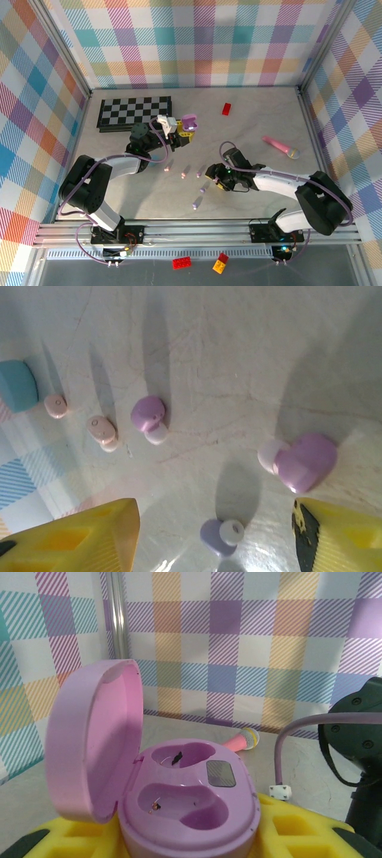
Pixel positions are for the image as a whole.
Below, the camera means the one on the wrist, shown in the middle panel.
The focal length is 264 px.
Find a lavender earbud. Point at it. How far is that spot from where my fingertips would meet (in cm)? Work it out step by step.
Where the fingertips would meet: pixel (214, 511), depth ≈ 9.3 cm
Lavender earbud: pixel (224, 535), depth ≈ 13.1 cm
Ahead = object depth - fingertip depth = 13.1 - 9.3 = 3.8 cm
Right of the fingertips ≈ 0.5 cm
Down from the fingertips ≈ 2.7 cm
Straight-line distance = sqrt(ahead^2 + right^2 + down^2) = sqrt(3.8^2 + 0.5^2 + 2.7^2) = 4.7 cm
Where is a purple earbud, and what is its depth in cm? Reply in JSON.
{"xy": [304, 459], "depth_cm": 8.4}
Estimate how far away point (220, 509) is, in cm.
14.2
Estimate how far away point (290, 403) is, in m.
0.089
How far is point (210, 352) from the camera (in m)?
0.103
